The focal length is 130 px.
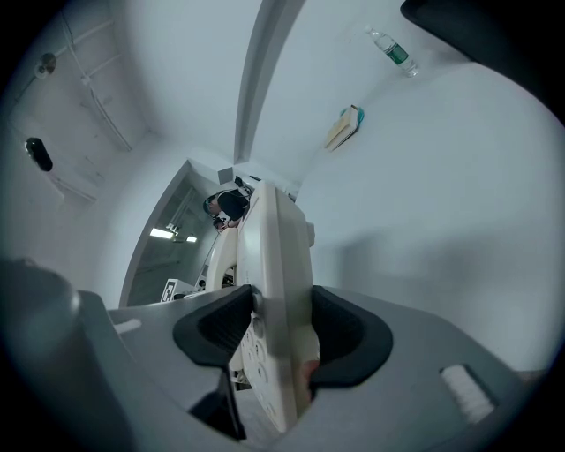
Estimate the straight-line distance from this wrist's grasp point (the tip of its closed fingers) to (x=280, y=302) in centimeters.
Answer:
3.3

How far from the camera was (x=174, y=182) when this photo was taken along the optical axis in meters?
1.487

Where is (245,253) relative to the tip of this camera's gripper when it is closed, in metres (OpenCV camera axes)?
(-0.026, -0.024, 0.012)

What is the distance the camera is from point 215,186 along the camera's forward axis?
8.843 feet

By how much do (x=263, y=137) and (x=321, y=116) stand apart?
646mm

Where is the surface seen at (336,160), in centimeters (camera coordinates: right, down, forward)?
(25.8, -29.0, 56.8)

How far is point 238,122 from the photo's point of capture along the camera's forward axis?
1033 millimetres

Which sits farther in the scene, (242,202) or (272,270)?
(242,202)

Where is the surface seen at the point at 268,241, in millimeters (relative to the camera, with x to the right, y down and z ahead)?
(-9, 13, 89)

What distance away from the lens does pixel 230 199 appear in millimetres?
1340

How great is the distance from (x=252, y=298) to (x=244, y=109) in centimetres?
140.2

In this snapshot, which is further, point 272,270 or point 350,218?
point 350,218

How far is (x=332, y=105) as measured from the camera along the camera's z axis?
27.75 inches

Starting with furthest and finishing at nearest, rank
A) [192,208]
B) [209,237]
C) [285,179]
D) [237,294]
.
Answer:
[209,237] → [192,208] → [285,179] → [237,294]

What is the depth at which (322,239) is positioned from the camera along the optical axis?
407 millimetres

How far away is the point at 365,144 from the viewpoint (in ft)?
1.256

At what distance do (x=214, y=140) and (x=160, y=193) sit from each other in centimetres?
96.7

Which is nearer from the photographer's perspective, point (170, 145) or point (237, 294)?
point (237, 294)

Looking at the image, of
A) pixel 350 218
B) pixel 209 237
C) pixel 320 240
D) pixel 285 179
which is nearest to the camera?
pixel 350 218

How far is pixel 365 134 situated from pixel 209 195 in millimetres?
3852

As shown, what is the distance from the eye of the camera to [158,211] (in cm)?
140.0

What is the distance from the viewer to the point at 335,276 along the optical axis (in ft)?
0.934

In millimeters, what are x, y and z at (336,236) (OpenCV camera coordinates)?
(152, 39, 352)

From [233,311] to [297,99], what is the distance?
1185 millimetres

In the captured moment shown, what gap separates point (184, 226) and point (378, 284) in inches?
201.15

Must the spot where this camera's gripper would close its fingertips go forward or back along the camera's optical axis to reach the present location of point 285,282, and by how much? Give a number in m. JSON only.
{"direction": "back", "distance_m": 0.025}

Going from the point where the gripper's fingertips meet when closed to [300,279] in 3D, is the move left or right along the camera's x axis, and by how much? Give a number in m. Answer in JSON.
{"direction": "right", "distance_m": 0.020}
